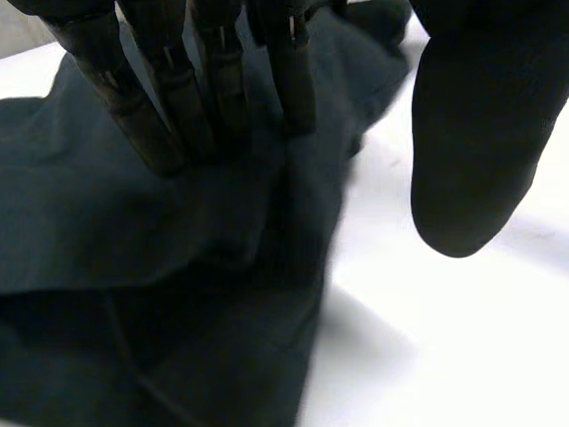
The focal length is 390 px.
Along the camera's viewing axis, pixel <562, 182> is thirty centimetres out.
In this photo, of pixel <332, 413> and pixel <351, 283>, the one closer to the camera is pixel <332, 413>.
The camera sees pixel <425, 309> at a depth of twenty-four centimetres.
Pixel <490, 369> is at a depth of twenty-one centimetres.
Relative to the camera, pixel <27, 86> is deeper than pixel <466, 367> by thirty-four centimetres.
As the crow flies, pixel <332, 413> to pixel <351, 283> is eight centimetres.
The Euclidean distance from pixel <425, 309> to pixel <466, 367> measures four centimetres.
